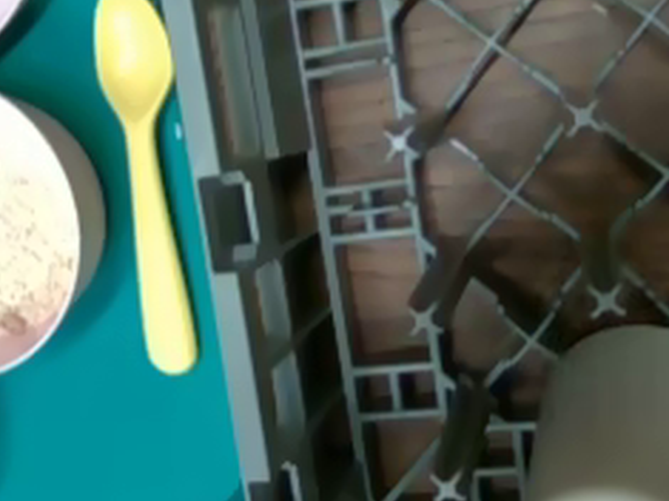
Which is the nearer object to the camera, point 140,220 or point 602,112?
point 602,112

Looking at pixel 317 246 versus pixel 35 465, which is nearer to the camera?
pixel 317 246

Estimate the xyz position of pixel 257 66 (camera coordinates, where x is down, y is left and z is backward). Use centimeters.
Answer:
(-6.2, 2.5, -30.7)

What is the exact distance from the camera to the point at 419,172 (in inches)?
13.85

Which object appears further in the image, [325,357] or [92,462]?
[92,462]

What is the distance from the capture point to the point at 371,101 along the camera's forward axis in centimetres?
34.9

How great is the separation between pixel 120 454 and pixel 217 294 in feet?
0.549

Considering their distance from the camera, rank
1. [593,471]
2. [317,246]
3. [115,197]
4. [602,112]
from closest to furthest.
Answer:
[593,471] < [602,112] < [317,246] < [115,197]

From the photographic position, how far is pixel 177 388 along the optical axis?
0.401 metres

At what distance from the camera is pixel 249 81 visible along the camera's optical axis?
30.2 centimetres

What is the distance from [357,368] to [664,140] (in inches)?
5.65

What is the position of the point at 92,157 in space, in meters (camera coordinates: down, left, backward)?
(-0.039, 0.102, -0.389)

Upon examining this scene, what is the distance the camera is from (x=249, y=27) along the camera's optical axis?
30.5cm

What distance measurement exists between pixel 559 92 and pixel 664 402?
116 mm

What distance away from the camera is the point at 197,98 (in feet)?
0.880

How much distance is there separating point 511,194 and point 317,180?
2.87 inches

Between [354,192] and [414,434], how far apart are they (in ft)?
0.324

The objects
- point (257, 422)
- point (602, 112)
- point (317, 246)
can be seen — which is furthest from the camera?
point (317, 246)

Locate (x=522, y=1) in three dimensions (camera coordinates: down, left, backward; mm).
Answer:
(-89, -68, -327)

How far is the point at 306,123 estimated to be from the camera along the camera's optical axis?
0.345 metres

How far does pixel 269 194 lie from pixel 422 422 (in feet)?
0.388

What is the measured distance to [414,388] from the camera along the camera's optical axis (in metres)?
0.366

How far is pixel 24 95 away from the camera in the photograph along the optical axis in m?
0.392
